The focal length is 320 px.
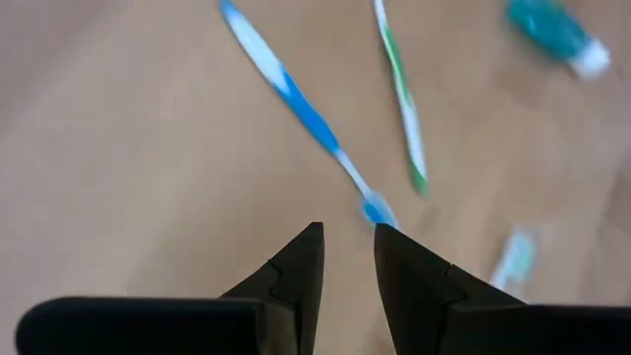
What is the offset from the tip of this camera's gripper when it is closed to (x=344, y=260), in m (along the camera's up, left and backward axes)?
(-0.033, -0.007, -0.098)

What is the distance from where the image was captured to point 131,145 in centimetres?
18.4

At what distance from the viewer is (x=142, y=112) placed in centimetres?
18.7

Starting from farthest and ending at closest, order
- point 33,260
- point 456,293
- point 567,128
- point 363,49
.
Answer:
point 567,128 > point 363,49 > point 33,260 > point 456,293

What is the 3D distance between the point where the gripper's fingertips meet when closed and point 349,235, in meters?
0.102

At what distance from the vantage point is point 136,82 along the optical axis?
18.8 centimetres

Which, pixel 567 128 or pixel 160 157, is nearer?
pixel 160 157

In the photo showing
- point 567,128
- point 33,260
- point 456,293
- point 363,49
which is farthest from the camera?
point 567,128

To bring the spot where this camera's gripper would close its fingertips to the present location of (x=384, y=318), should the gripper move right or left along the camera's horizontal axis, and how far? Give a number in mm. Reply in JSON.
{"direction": "right", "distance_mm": 33}

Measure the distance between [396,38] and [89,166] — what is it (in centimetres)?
21.7

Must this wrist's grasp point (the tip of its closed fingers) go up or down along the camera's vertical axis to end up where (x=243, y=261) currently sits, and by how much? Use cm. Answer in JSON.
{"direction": "down", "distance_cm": 3.0}

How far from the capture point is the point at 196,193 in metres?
0.190

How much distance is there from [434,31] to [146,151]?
22.0cm

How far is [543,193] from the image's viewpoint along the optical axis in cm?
25.2

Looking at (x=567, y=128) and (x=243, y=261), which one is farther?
(x=567, y=128)

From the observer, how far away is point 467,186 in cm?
23.5

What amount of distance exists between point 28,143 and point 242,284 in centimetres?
18.3

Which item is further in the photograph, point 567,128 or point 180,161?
point 567,128

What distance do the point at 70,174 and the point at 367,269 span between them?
0.184 metres

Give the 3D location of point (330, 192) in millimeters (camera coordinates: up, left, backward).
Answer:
(-8, -8, -210)

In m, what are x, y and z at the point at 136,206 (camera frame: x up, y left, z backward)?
(-0.015, 0.104, -0.181)

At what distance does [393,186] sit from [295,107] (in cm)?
8.6

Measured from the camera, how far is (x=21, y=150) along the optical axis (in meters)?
0.170

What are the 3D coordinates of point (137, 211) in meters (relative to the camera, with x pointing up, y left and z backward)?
(-0.018, 0.103, -0.181)

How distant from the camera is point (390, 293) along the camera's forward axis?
87 mm

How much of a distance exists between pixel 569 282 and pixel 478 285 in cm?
25.5

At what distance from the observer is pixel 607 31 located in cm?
28.7
